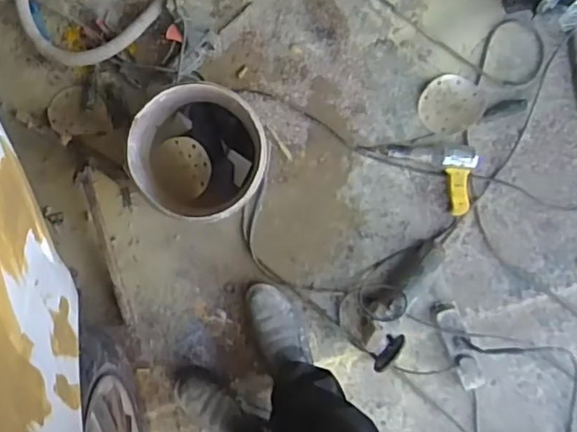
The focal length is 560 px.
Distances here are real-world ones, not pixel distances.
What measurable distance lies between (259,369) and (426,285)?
1.312 feet

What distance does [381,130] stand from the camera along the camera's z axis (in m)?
1.32

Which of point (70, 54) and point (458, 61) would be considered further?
point (458, 61)

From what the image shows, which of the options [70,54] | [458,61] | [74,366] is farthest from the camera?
[458,61]

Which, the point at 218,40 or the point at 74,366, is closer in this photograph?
the point at 74,366

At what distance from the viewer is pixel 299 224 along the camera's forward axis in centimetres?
131.1

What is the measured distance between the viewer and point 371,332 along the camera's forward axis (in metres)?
1.30

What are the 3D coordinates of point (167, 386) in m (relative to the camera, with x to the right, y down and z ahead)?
(-0.273, 0.364, 1.289)

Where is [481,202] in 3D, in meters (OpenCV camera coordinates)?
(0.414, -0.041, 1.350)

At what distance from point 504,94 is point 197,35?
705 millimetres

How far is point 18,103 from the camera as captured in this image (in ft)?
4.09

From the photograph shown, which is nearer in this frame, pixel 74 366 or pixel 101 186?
pixel 74 366

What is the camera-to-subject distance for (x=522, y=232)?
4.471 ft

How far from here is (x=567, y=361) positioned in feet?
4.42

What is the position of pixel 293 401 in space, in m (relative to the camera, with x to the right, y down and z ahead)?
(-0.002, 0.312, 1.062)

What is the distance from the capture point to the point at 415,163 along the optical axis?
131.2 centimetres

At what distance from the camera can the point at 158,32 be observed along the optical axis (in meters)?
1.25

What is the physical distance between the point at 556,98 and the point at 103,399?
1.15 m

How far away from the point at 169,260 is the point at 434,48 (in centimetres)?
77.4

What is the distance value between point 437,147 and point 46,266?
0.84m

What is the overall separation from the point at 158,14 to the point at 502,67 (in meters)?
0.80

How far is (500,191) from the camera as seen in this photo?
4.445 ft

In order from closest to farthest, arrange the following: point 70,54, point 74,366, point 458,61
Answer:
point 74,366 → point 70,54 → point 458,61
